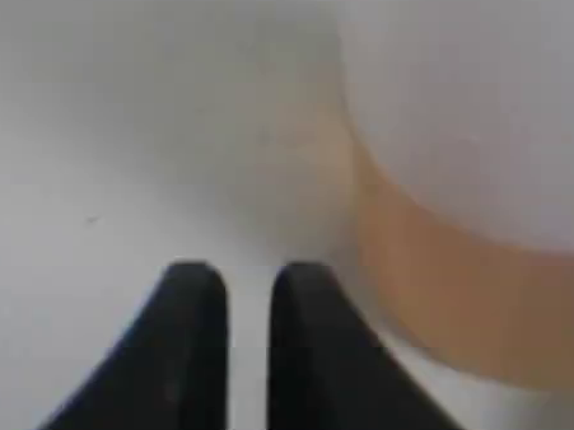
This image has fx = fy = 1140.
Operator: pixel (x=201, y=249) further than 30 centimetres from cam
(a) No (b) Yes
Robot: a
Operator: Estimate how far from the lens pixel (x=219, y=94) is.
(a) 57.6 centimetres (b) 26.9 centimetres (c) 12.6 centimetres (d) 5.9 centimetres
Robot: b
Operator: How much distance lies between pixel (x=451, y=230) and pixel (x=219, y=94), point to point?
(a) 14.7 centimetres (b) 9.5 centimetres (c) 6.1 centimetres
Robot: b
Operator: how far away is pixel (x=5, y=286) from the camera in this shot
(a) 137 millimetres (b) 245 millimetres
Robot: b
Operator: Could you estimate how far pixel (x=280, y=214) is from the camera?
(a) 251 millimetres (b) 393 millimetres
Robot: a
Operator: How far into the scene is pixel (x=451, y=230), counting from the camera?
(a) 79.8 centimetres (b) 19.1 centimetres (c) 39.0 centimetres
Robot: b
